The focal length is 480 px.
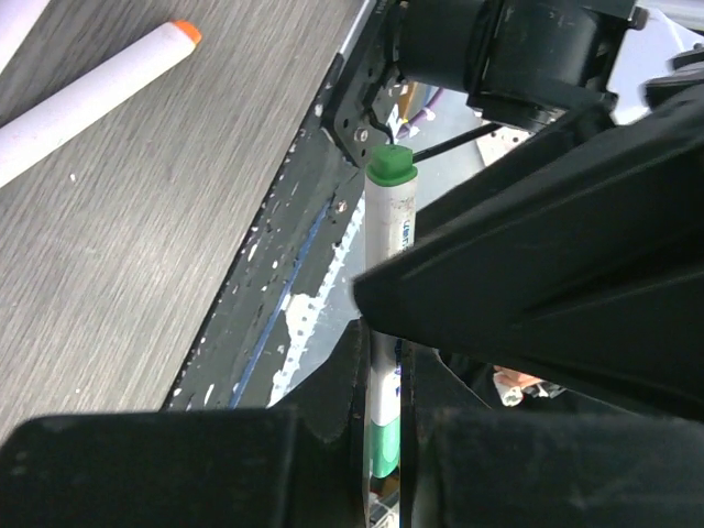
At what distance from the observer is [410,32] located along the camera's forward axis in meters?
0.314

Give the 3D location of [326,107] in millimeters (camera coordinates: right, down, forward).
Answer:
(-16, -99, 302)

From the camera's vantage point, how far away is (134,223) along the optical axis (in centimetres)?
20.8

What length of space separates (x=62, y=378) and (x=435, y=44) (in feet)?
0.916

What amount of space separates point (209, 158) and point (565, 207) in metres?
0.187

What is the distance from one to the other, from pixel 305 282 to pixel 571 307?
0.271 metres

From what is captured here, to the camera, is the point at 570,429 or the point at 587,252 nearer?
the point at 570,429

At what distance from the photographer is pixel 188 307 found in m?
0.254

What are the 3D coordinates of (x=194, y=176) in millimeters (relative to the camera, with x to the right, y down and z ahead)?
(-73, -41, 228)

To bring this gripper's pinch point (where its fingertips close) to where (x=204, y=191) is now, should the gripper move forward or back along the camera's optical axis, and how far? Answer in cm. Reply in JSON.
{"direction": "forward", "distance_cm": 8.8}

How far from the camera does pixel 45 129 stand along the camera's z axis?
15.6 centimetres

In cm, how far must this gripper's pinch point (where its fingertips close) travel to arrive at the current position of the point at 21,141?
12.3

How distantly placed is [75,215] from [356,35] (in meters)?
0.208

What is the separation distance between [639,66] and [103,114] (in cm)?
27.4

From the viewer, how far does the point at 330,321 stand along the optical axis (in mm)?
417

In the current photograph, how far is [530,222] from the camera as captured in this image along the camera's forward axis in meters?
0.088

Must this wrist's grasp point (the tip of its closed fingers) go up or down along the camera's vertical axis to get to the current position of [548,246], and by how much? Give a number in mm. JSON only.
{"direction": "up", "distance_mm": 22}

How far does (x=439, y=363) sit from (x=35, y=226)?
151mm

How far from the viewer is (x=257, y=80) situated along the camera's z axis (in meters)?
0.243

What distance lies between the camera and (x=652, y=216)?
0.079 m

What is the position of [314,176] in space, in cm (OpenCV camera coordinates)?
(-2.4, -5.8, 31.8)

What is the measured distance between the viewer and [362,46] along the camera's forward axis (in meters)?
0.307

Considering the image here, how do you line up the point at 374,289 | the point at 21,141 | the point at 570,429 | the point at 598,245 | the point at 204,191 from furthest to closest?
1. the point at 204,191
2. the point at 21,141
3. the point at 374,289
4. the point at 598,245
5. the point at 570,429

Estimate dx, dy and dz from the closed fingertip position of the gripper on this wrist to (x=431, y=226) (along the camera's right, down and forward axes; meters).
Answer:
(0.016, -0.031, 0.002)

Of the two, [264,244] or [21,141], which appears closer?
[21,141]

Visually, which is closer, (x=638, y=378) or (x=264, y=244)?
(x=638, y=378)

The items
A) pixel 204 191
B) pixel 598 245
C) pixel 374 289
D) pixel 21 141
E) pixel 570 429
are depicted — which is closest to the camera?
pixel 570 429
